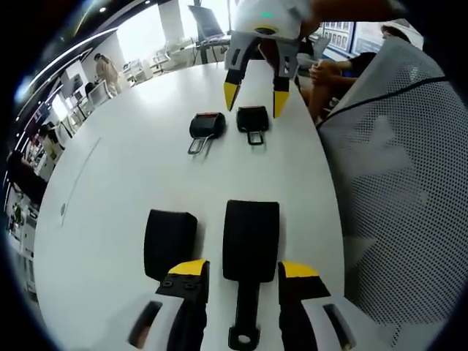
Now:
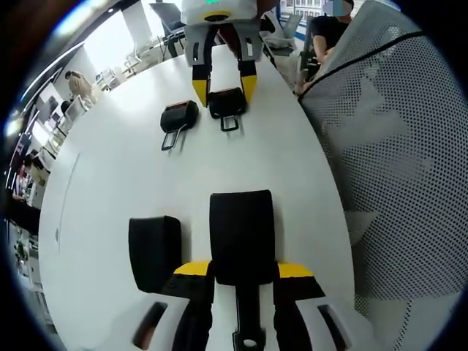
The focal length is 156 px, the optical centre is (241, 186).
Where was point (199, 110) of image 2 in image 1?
[226, 122]
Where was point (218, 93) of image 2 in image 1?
[245, 108]
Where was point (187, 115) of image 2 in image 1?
[215, 126]
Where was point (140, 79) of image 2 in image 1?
[168, 78]
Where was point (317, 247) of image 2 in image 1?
[315, 261]
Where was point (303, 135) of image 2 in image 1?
[317, 160]
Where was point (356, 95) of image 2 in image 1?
[370, 130]
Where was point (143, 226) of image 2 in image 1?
[163, 218]
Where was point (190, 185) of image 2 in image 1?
[210, 189]
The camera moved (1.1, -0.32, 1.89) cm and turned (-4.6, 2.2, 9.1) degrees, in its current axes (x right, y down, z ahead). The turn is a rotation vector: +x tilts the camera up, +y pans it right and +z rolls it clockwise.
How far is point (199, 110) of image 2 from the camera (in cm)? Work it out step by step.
In image 1: (226, 122)
Lens distortion: too large to triangulate
Depth: about 21.4 cm
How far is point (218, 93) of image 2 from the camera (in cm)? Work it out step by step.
In image 1: (245, 108)
Lens distortion: too large to triangulate
Depth: about 19.6 cm
